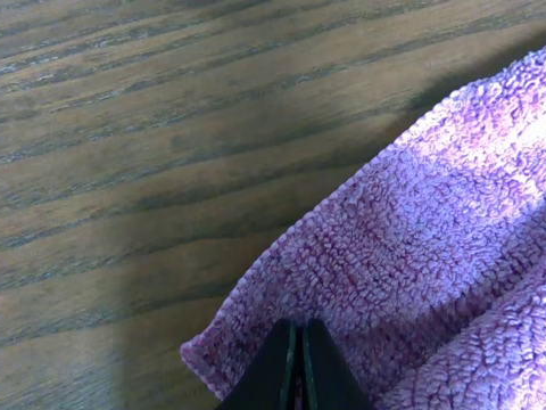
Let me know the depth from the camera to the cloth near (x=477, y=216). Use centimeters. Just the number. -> 9.3
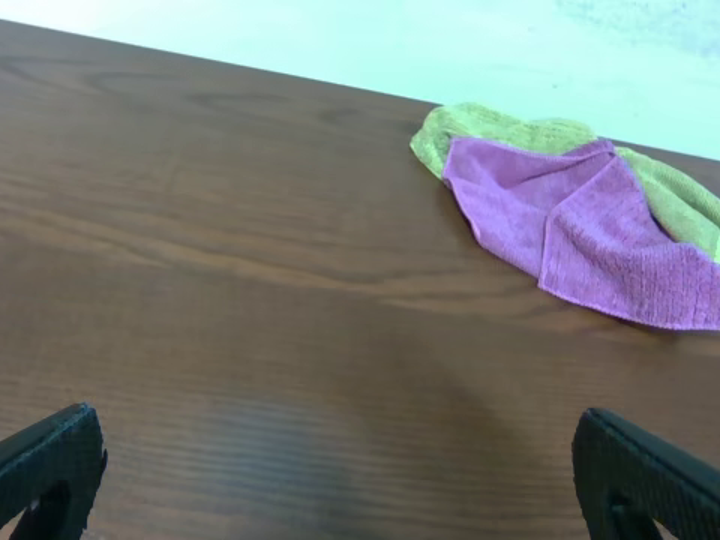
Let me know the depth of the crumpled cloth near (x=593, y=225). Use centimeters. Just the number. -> 38.8
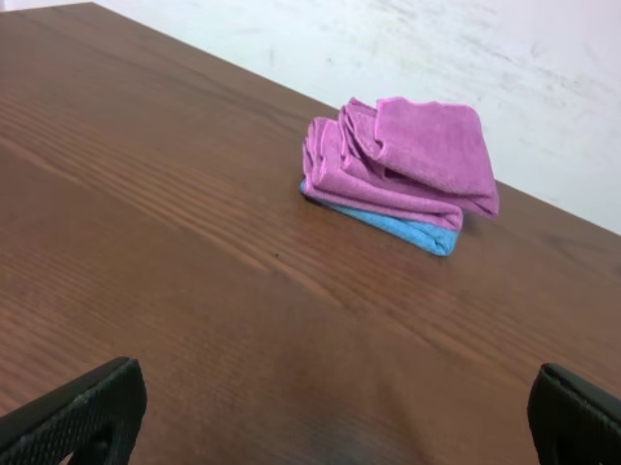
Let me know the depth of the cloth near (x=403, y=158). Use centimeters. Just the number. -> 35.0
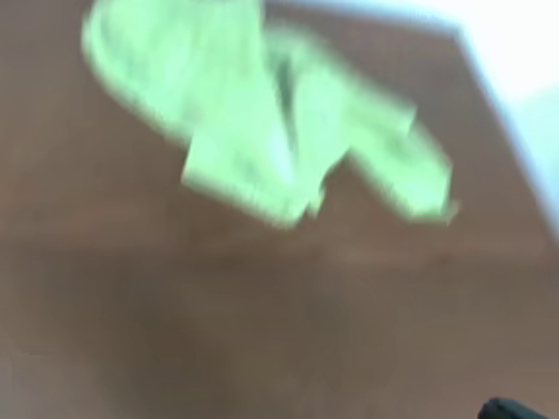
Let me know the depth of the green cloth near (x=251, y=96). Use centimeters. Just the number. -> 52.2
